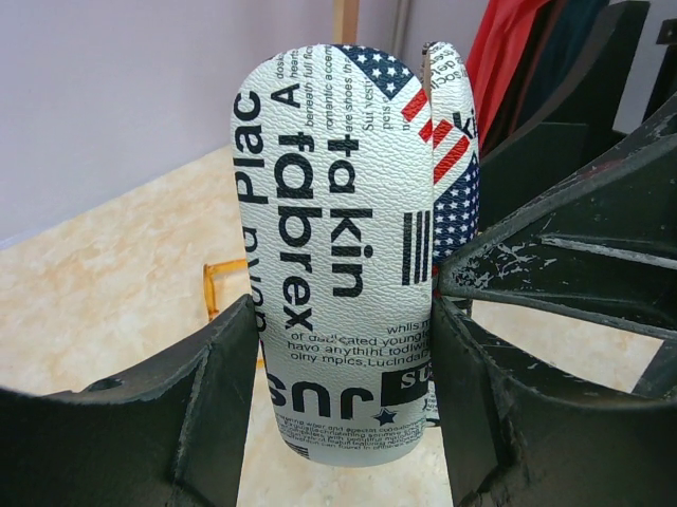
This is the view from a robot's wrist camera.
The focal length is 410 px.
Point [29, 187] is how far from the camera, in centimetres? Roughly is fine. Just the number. 56
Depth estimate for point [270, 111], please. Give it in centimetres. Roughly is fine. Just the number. 11
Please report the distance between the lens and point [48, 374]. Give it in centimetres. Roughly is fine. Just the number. 47
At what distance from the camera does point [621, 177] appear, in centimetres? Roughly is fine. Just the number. 11
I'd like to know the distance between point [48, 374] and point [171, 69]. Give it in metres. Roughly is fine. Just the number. 0.44
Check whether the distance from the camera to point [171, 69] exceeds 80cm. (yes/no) no
